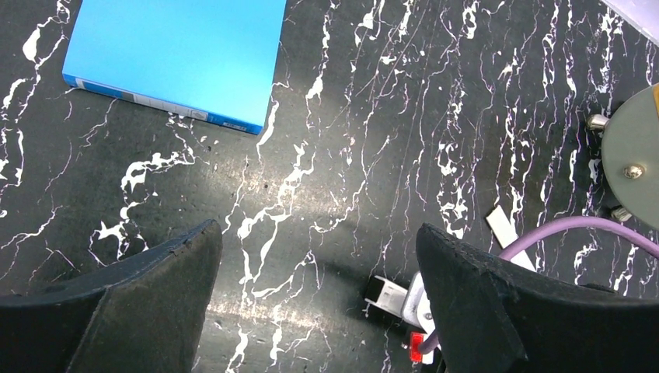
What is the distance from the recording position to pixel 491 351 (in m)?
0.08

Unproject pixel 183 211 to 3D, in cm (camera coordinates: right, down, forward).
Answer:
(-12.6, 2.0, 30.1)

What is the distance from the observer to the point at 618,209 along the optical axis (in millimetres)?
532

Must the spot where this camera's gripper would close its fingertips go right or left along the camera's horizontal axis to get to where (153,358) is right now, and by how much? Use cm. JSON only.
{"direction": "left", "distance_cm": 4.4}

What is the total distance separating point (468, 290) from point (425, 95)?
0.36 m

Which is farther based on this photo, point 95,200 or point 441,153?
point 441,153

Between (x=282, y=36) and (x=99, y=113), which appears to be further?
(x=282, y=36)

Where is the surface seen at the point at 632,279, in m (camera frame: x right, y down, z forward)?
(0.521, 0.151, 0.559)

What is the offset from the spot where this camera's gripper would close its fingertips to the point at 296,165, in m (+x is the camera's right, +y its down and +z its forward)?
(-0.025, -0.042, 0.194)

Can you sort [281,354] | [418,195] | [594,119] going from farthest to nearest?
[594,119]
[418,195]
[281,354]

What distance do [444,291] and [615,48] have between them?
70.8 cm

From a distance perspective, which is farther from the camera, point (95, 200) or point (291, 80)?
point (291, 80)

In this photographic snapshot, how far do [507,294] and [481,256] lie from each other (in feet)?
0.08

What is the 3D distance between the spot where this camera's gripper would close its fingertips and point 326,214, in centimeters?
20.4

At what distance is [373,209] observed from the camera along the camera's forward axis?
1.232 ft

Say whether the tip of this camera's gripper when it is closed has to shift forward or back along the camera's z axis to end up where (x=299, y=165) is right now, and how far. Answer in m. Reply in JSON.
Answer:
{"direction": "forward", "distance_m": 0.196}

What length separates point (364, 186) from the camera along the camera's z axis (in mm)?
372

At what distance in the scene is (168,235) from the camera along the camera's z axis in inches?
11.62

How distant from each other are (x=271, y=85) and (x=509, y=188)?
0.35m

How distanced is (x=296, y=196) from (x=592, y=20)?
59.5 centimetres

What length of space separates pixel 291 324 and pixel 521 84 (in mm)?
450

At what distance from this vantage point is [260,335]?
0.32 m

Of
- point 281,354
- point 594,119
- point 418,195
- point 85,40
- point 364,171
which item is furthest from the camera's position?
point 594,119

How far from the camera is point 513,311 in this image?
0.245 ft

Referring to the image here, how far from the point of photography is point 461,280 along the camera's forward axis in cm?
10.2

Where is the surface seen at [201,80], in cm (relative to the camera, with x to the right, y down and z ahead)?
(-10.7, -9.6, 29.4)

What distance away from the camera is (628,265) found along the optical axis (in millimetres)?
556
